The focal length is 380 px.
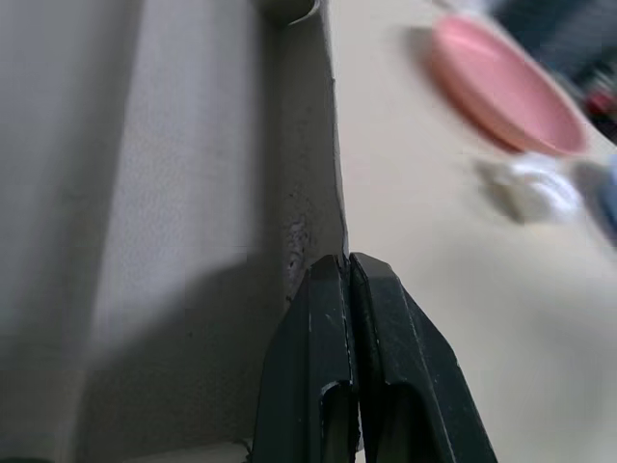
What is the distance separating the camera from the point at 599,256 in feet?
1.023

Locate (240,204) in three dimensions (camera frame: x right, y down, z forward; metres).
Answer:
(-0.024, -0.010, 0.135)

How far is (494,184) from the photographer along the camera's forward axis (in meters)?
0.296

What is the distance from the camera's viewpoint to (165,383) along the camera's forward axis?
0.294ft

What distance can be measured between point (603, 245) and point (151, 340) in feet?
1.236

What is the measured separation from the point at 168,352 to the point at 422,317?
6.2 centimetres

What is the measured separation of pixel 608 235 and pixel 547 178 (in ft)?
0.433

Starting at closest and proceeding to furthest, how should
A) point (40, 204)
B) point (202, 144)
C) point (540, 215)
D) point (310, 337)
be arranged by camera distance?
point (310, 337) < point (40, 204) < point (202, 144) < point (540, 215)

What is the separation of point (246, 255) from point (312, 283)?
0.173 feet

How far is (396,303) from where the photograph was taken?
2.76 inches

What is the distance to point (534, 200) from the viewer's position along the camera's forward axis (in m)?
0.265

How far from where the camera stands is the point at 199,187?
132mm

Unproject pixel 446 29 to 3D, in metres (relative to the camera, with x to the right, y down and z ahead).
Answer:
(0.146, -0.215, 0.395)

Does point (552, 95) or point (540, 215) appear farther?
point (552, 95)

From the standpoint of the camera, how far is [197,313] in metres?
0.104

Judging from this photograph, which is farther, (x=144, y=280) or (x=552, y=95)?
(x=552, y=95)

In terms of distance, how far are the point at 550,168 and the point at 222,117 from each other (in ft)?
0.828

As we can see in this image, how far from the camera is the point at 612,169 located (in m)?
0.372

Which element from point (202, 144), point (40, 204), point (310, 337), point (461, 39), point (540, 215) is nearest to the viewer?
point (310, 337)

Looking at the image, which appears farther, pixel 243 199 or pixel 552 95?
pixel 552 95

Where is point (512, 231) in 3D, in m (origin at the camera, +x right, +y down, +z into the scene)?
(0.146, -0.002, 0.271)

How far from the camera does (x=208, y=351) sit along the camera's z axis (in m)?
0.098
